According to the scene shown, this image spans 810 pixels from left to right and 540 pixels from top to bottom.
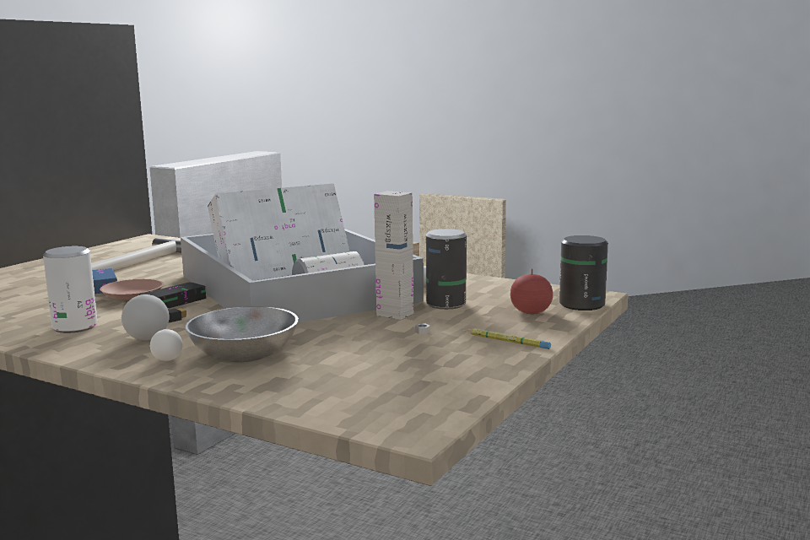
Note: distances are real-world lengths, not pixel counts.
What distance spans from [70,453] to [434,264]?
105.3cm

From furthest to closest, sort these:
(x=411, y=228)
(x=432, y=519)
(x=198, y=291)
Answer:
(x=432, y=519)
(x=198, y=291)
(x=411, y=228)

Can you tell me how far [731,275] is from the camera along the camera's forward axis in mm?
4745

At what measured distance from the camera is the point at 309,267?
1353 millimetres

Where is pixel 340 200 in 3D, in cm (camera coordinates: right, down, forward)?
(-31.0, -33.4, 397.4)

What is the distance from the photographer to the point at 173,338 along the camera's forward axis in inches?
43.66

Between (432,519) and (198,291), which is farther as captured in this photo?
(432,519)

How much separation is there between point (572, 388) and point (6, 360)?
2.47 meters

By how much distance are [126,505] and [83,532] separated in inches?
5.05

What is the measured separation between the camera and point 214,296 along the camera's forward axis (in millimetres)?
1411

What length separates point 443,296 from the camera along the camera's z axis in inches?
52.59

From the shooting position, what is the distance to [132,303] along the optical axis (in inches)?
46.70

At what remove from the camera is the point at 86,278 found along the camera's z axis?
124.6cm

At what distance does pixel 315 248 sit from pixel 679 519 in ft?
4.81

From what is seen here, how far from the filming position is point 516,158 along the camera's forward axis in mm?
4192

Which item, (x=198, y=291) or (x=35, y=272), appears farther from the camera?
(x=35, y=272)

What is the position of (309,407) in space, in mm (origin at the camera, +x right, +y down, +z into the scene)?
(-112, 160, 966)
